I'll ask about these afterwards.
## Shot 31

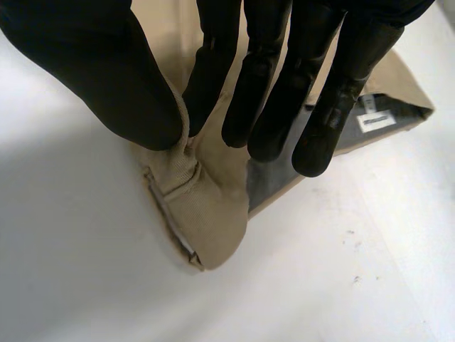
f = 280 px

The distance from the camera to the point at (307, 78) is 12.4 cm.
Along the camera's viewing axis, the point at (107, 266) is 13.6 cm out.
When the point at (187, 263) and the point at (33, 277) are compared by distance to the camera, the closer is the point at (33, 277).
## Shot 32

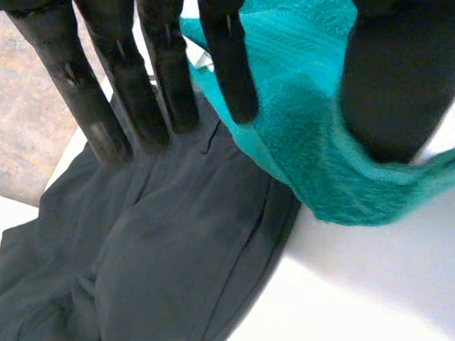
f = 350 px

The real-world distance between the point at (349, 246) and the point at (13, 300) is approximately 34.4 cm.
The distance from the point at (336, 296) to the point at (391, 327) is 3.0 cm.
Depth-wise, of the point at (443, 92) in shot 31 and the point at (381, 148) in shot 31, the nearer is the point at (381, 148) in shot 31.
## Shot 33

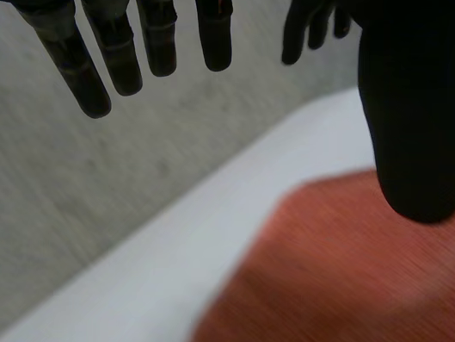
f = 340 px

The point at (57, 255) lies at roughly 55.4 cm from the camera.
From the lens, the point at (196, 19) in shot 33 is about 73.2 cm away.
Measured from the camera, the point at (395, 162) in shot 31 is 28.1 cm away.
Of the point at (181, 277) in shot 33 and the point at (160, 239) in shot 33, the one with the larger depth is the point at (160, 239) in shot 33.
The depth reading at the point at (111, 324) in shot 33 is 35.0 cm.
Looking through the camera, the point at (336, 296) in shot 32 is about 19.1 cm away.
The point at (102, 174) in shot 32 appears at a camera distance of 38.5 cm.
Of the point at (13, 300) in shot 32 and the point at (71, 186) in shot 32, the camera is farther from the point at (71, 186) in shot 32.
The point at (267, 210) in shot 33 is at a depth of 40.7 cm.
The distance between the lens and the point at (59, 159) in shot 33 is 56.6 cm.
